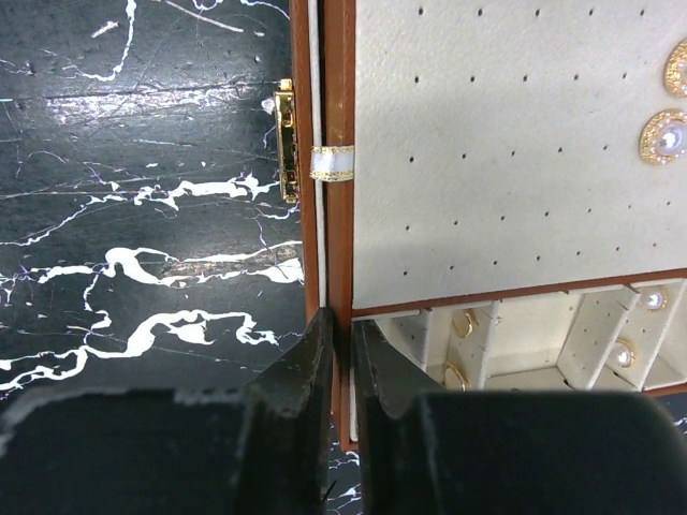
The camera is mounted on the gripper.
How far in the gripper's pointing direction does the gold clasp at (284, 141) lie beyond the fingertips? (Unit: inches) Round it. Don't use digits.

One inch.

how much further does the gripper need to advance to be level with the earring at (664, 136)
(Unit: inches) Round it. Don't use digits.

One inch.

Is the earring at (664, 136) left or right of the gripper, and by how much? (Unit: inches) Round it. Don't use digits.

Right by four inches.

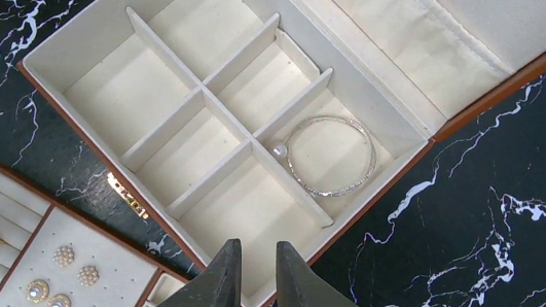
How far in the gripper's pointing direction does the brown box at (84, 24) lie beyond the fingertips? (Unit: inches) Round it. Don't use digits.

Seven inches.

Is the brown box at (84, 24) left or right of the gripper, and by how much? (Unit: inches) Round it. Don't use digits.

Left by five inches.

